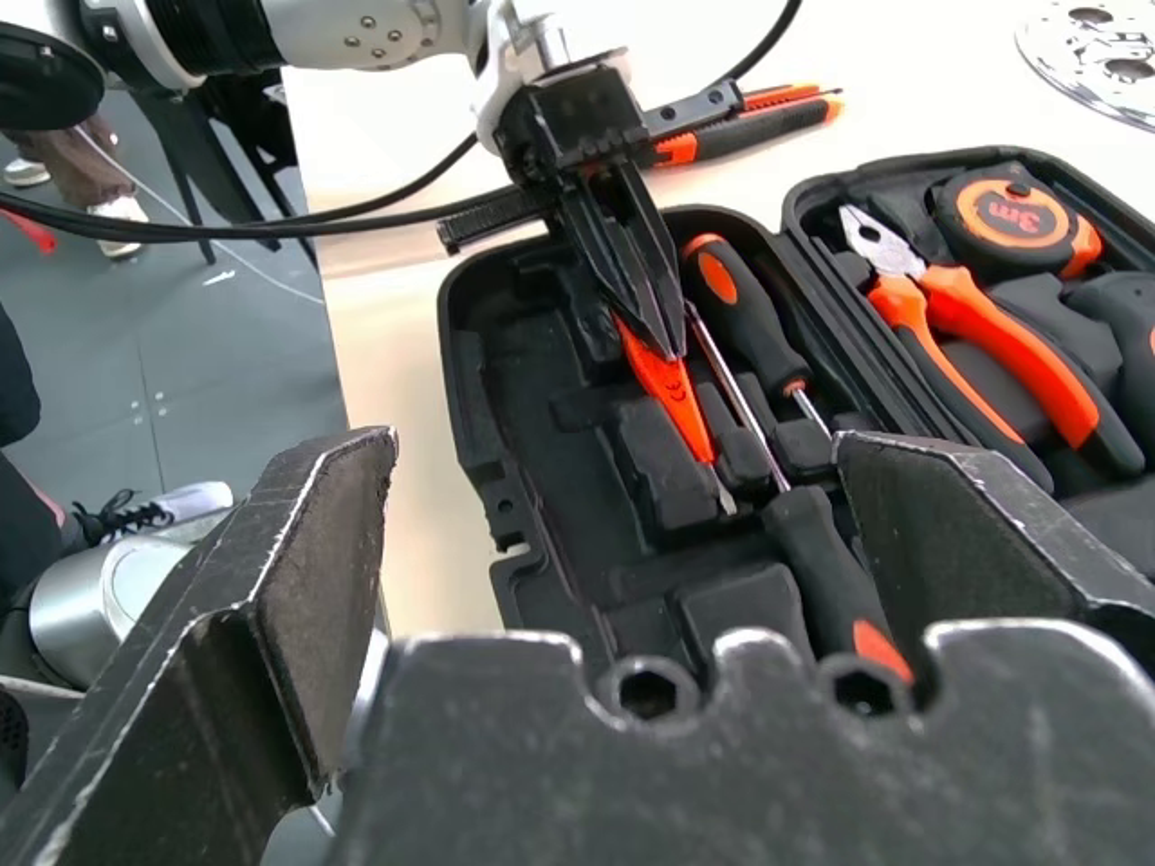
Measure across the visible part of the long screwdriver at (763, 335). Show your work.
Actual span ≈ 2.0 cm
Edge pixels: (739, 354), (780, 322)
Span in pixels = √((780 − 739)² + (354 − 322)²) = 52 px
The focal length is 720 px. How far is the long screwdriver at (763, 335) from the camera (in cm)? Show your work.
Depth = focal length × actual span / span in pixels = 720 × 2.0 / 52 = 27.7 cm
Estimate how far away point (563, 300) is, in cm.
28.4
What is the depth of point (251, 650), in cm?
5.9
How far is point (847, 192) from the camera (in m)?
0.31
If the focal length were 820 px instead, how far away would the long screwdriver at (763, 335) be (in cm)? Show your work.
Depth = focal length × actual span / span in pixels = 820 × 2.0 / 52 = 31.5 cm
